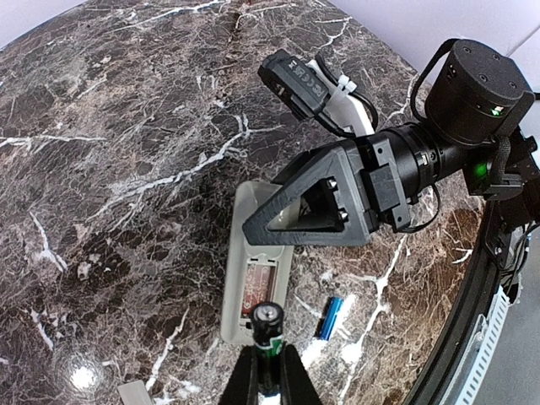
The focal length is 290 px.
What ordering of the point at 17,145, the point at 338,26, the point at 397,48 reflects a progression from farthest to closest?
1. the point at 397,48
2. the point at 338,26
3. the point at 17,145

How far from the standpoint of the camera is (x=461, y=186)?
38.2cm

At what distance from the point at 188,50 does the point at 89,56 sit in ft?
0.441

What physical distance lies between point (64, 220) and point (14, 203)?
6.4 centimetres

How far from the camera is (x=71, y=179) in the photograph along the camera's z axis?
9.41 inches

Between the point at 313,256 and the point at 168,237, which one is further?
the point at 313,256

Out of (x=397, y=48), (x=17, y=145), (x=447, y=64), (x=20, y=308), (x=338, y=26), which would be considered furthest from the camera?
(x=397, y=48)

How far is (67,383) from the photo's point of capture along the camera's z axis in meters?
0.174

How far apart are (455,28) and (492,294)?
497 mm

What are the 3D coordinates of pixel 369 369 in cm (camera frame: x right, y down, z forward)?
(10.7, 16.6, 24.5)

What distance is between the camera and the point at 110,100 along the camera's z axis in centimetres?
28.0

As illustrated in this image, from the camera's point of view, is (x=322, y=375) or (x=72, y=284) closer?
(x=72, y=284)

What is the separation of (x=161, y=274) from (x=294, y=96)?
7.02 inches

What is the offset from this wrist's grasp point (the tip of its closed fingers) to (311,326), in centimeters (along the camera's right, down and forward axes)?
(4.3, 6.0, 15.7)

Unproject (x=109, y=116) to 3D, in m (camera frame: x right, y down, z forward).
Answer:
(-0.166, -0.094, 0.273)

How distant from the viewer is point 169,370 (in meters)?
0.204

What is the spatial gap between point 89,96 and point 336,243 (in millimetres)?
302

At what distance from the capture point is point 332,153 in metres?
0.164

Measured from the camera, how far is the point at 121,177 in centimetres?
25.4

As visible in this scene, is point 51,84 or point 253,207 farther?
point 51,84

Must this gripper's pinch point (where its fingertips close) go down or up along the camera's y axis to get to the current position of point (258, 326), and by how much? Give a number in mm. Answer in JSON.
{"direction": "up", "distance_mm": 17}

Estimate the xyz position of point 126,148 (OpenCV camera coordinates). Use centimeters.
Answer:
(-13.7, -5.5, 26.5)

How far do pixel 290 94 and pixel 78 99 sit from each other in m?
0.246

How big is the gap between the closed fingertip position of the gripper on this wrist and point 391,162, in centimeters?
12.9

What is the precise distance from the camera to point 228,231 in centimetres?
26.3

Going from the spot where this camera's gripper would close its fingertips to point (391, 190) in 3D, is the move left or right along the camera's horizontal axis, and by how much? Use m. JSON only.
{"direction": "right", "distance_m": 0.075}

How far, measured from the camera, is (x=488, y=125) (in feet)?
0.469
